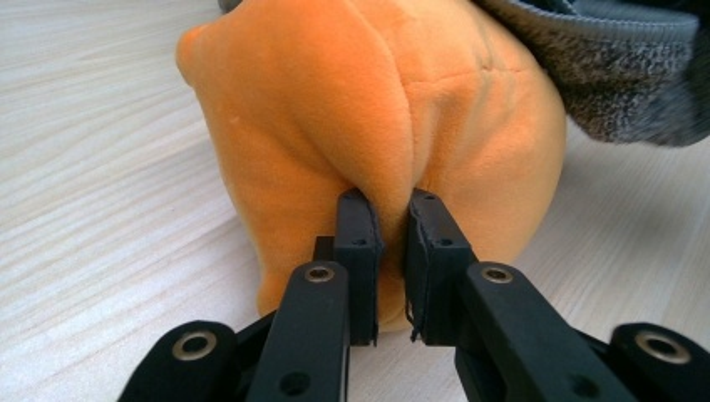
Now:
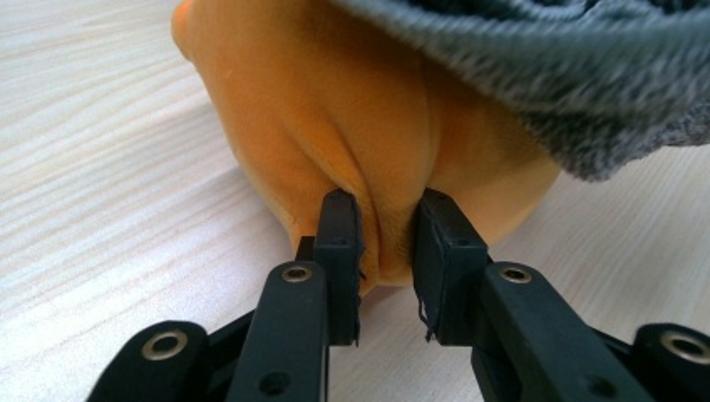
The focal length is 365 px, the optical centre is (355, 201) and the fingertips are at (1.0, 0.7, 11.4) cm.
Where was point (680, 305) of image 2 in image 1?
[657, 304]
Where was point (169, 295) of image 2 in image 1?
[162, 324]
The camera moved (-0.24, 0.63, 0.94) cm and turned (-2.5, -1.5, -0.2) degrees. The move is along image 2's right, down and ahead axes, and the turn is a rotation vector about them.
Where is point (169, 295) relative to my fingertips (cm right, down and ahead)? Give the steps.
Match in image 1: (162, 324)
Lens distortion: small
Corrected for the turn = (162, 324) rotated by (2.5, 1.5, 0.2) degrees = (176, 304)
Shift in y = 304 − 295 = 9 px, too small to triangulate
Depth ≈ 12.9 cm
Right of the camera = (x − centre x) × depth / focal length = (169 − 355) × 12.9 / 365 = -6.6 cm
Down from the camera = (y − centre y) × depth / focal length = (295 − 201) × 12.9 / 365 = 3.3 cm
Offset = (right, down, depth) − fingertips = (-6.6, 3.3, 12.9) − (1.0, 0.7, 11.4) = (-7.6, 2.6, 1.5) cm
Between the fingers? no
